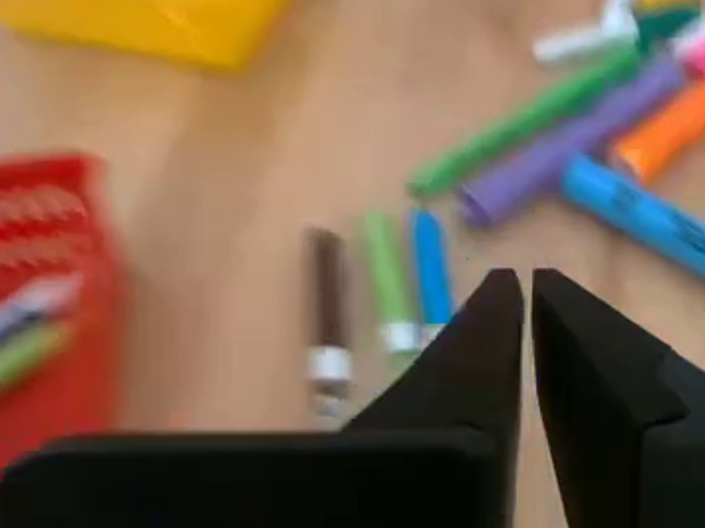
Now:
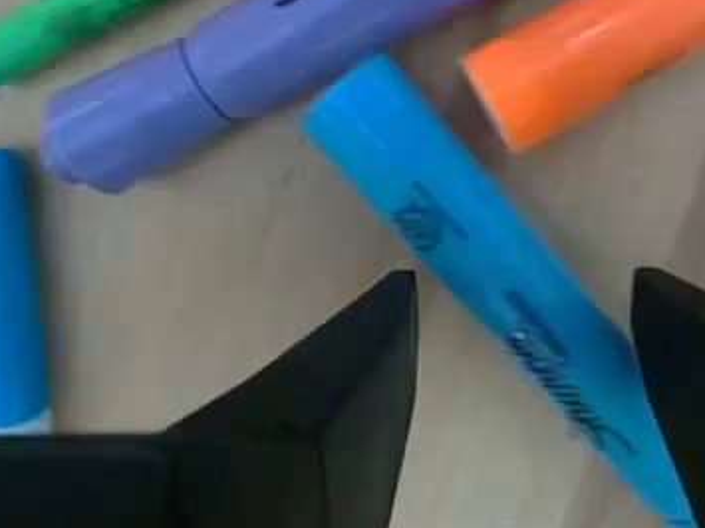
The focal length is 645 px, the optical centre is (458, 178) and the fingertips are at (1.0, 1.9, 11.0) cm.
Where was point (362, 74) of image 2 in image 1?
[580, 161]
